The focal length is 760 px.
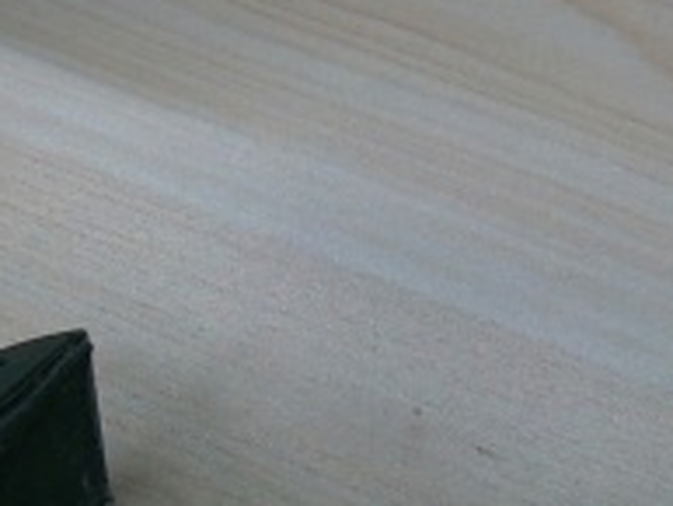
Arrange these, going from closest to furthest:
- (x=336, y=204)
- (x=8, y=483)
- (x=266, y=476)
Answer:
(x=8, y=483)
(x=266, y=476)
(x=336, y=204)

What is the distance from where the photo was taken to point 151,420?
103 mm

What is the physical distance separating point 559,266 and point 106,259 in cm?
6.8

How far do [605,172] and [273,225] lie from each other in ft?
0.175

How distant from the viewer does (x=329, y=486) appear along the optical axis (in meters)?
0.096

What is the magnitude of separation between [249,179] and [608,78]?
64 millimetres

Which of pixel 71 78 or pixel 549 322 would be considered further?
pixel 71 78

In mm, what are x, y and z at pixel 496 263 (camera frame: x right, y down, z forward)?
(24, 2, 112)

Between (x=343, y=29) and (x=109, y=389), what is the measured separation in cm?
7.5

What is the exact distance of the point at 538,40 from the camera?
13.6 cm

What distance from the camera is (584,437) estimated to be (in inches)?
3.83

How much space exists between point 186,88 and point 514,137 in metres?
0.056

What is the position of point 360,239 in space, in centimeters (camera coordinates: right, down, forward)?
(0.4, -0.2, 11.6)

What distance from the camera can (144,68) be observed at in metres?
0.137

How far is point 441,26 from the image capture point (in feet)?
0.456

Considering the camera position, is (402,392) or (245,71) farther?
(245,71)

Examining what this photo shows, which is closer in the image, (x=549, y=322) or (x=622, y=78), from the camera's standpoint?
(x=549, y=322)

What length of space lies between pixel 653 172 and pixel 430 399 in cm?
5.3

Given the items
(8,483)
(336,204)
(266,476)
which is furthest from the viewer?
(336,204)

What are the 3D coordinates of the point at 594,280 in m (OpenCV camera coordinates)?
(0.038, 0.004, 0.110)

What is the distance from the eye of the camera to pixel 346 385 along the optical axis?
0.103m

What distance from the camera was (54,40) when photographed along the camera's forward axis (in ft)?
0.468

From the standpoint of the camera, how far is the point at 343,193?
0.396 feet
